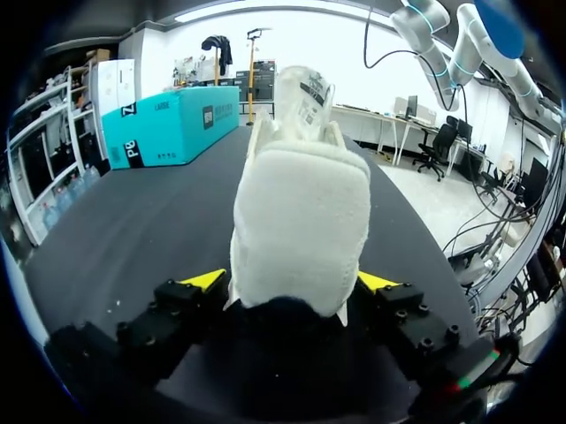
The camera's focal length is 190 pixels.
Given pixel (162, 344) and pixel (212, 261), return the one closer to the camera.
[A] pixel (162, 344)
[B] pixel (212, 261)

A

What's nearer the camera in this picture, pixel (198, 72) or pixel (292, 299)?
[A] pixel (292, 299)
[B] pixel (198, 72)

A

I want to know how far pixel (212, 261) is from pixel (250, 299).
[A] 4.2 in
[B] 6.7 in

A

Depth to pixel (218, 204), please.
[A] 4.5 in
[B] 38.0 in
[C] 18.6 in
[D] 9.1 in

D

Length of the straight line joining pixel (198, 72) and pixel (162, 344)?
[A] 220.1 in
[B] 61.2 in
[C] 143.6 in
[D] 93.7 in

C

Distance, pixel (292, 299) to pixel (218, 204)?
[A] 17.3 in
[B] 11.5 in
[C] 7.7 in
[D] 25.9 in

C

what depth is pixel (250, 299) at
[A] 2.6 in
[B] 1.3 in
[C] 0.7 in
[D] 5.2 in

A

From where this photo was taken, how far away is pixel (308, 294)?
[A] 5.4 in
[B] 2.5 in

B

